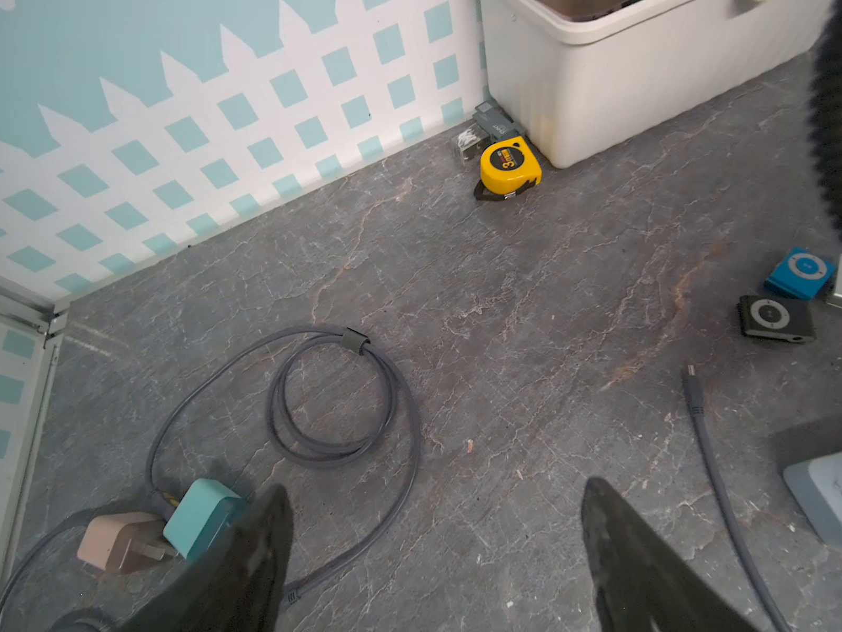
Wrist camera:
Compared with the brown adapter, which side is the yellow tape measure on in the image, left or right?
right
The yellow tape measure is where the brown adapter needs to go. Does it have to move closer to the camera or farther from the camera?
farther
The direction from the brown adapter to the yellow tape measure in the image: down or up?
up
